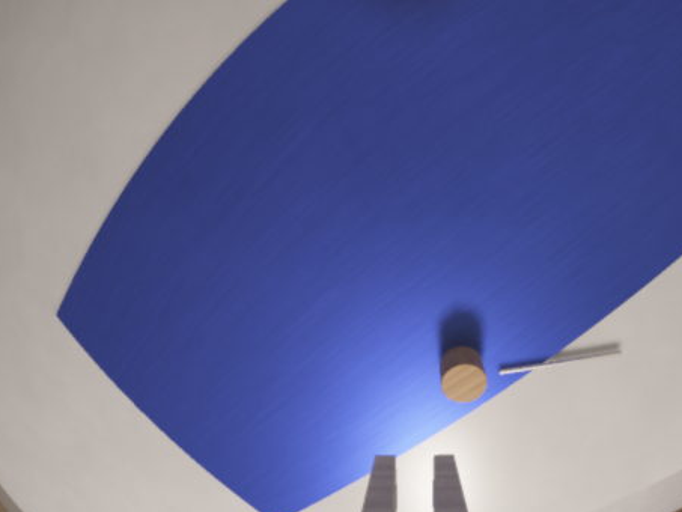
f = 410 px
1. How far into the scene is the surface at (x=413, y=371), counting from the camera?
Close to 22.6cm.
2. At what distance from the camera does the cylinder near (x=462, y=375) appear?
19.9cm from the camera.
3. What distance is the surface at (x=387, y=395) from the camera at?
23.3cm or so.
